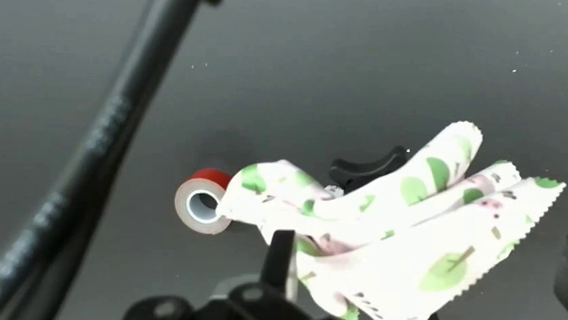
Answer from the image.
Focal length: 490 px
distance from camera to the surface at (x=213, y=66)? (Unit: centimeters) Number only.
41.8
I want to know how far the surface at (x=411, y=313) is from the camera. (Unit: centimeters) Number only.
16.9
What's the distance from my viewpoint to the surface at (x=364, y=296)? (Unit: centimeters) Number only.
17.1
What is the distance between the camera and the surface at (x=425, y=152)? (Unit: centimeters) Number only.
19.2
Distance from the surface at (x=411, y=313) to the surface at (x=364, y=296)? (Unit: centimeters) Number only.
1.8
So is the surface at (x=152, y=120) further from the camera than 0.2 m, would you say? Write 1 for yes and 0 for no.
1
